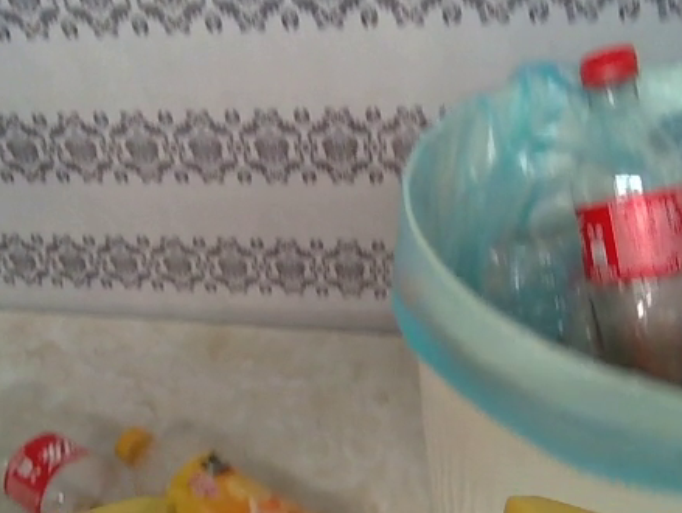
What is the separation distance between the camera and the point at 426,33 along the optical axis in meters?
0.458

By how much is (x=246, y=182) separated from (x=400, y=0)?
8.12 inches

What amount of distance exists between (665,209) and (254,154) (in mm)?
333

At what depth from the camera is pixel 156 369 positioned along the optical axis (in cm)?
61.4

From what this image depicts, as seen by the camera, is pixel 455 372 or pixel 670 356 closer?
pixel 455 372

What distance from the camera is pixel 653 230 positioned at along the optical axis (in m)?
0.331

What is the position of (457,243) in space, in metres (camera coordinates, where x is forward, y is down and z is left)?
(0.373, -0.008, -0.070)

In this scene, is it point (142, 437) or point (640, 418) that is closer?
point (640, 418)

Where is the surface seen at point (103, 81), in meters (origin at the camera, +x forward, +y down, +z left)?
(0.517, -0.146, 0.199)

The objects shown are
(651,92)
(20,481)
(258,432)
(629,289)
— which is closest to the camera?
(629,289)

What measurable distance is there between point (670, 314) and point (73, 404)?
51.9cm

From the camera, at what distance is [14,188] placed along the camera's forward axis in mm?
599

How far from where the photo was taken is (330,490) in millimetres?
493

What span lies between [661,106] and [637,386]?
9.76 inches

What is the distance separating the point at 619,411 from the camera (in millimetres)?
201

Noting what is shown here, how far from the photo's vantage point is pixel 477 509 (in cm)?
32.2

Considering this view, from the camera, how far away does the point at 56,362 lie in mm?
630

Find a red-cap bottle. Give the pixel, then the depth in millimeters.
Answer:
(636, 243), 334 millimeters
